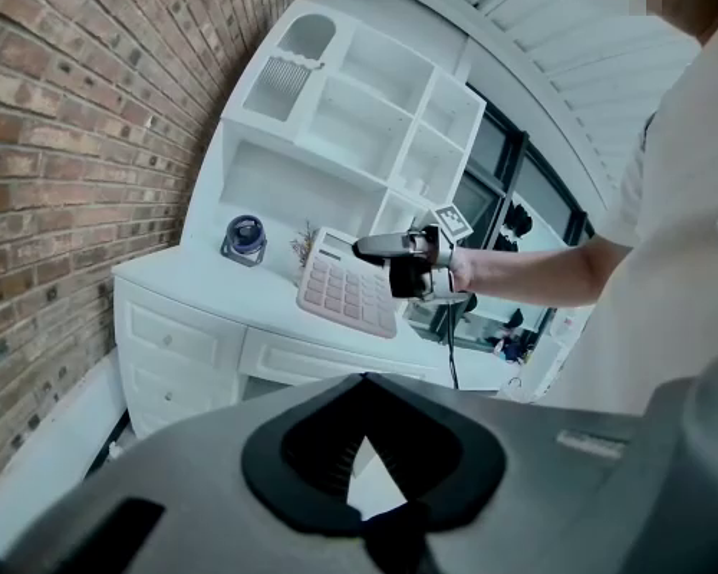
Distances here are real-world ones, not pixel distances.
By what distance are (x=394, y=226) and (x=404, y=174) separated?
292 mm

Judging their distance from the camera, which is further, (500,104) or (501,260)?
(500,104)

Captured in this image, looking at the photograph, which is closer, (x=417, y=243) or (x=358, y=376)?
(x=358, y=376)

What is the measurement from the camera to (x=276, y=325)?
1.737ft

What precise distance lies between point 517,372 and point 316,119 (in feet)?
9.732

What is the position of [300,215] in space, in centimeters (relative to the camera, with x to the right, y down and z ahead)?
(-28.6, -34.9, 100.7)

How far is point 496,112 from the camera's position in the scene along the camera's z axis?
1465mm

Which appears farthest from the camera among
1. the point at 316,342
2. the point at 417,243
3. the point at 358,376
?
the point at 316,342

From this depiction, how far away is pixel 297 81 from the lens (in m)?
0.628

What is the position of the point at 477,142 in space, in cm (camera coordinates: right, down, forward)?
(110.4, -131.5, 161.1)

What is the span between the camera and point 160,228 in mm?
671

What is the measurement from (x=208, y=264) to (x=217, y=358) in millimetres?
346

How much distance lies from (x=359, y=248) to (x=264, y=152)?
0.923 metres

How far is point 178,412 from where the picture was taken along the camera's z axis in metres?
0.531

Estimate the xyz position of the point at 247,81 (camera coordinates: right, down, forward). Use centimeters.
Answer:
(-40.4, -74.3, 53.5)

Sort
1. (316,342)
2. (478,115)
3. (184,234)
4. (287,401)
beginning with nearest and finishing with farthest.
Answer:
(287,401) → (316,342) → (184,234) → (478,115)

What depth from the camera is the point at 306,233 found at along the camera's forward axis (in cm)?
104.1

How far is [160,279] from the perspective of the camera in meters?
0.447

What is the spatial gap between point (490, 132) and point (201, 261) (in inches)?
97.88

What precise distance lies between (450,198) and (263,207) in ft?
2.881

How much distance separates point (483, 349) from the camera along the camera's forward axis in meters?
2.294

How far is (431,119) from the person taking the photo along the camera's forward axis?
0.964m
